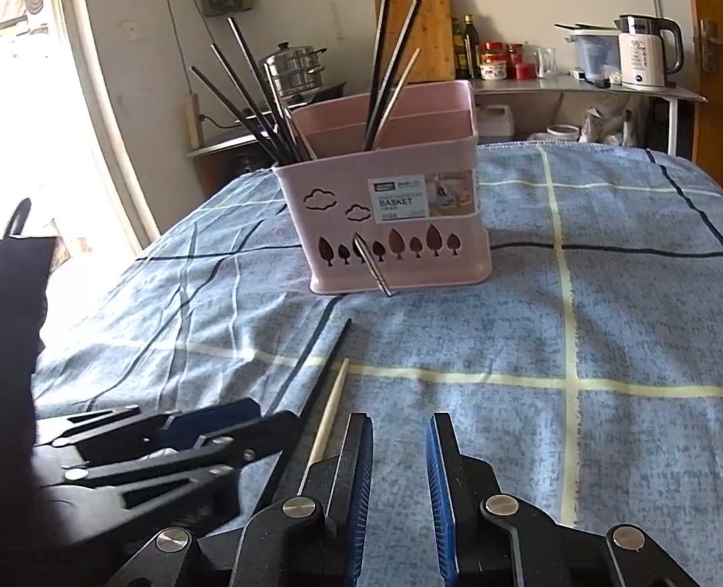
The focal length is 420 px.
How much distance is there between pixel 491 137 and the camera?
1.446 meters

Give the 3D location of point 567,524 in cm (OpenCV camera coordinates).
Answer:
(8.4, 9.6, 13.7)

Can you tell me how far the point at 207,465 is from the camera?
136 mm

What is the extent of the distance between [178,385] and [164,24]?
1664 mm

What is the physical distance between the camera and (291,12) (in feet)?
4.976

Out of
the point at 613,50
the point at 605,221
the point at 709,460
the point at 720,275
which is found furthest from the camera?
the point at 613,50

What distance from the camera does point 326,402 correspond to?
0.233 meters

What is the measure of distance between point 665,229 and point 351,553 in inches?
14.91

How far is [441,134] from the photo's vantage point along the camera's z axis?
0.942 feet

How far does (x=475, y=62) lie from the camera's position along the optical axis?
1373 mm

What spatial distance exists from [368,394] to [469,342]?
70mm

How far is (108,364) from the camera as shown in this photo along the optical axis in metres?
0.328

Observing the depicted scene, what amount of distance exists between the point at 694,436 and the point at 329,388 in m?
0.206

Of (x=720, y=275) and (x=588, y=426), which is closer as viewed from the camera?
(x=588, y=426)

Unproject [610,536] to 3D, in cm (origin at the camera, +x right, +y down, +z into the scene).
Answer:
(4.7, 4.6, 5.8)

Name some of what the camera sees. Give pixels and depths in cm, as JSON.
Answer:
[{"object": "white kettle", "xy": [644, 50], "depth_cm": 81.6}, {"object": "steel steamer pot", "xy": [294, 67], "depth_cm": 137.4}, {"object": "bamboo board", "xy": [429, 27], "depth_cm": 134.4}]

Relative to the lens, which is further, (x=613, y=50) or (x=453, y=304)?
(x=613, y=50)

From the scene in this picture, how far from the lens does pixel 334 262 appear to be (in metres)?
0.325
